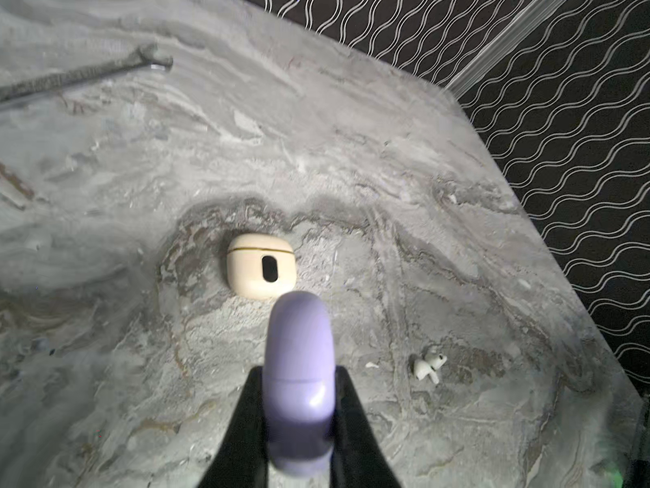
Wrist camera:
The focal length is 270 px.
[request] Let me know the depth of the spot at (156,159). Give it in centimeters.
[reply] 20.2
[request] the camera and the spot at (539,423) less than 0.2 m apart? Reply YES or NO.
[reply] NO
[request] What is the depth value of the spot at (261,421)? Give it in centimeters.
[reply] 7.2
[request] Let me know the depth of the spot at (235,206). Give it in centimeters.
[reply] 22.8
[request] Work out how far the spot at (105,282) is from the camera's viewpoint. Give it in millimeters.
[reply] 155
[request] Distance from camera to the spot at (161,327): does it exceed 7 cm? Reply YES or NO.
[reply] YES
